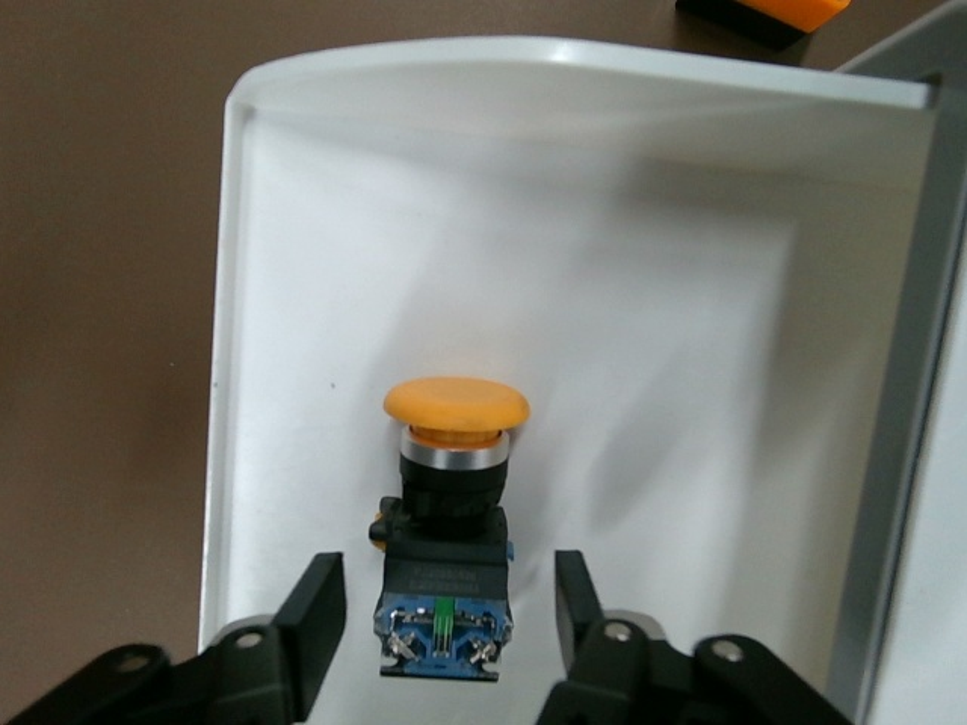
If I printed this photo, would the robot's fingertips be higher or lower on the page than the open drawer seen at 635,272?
lower

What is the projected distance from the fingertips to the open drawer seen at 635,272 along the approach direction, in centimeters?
roughly 2.0 cm

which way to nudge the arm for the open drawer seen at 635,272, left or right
right

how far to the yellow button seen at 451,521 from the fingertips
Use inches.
roughly 0.7 in

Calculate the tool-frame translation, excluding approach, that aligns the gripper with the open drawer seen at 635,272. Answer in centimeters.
5.5 cm right, then 8.5 cm up

